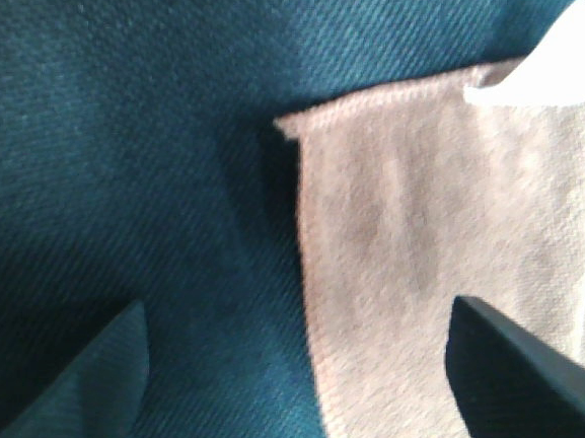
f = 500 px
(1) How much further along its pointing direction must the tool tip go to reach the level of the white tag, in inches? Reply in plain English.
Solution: Roughly 1.2 inches ahead of the tips.
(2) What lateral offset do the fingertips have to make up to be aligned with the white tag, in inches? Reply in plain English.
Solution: Should be 2.8 inches to the right.
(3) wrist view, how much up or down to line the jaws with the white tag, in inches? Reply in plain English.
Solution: 2.3 inches up relative to the gripper axis.
